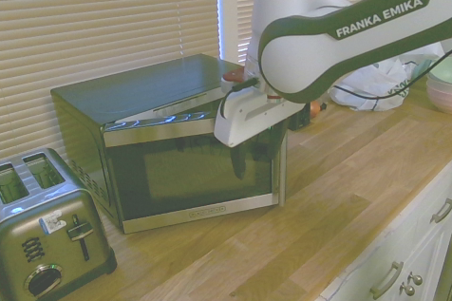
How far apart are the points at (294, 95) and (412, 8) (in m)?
0.149
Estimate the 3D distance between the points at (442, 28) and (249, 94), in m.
0.289
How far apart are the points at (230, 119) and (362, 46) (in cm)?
23.5
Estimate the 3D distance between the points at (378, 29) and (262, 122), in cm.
28.1
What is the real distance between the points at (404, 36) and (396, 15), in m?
0.021
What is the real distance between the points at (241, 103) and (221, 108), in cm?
2.9
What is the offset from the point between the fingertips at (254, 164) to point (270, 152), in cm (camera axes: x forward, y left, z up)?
2.2, -2.9, 2.1
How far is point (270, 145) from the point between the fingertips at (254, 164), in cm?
4.7
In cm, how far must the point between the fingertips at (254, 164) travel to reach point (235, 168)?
5.2
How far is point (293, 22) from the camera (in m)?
0.406
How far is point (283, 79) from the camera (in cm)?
41.7
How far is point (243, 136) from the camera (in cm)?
57.9
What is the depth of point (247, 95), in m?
0.554
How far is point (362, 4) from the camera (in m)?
0.361
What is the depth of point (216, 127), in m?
0.567
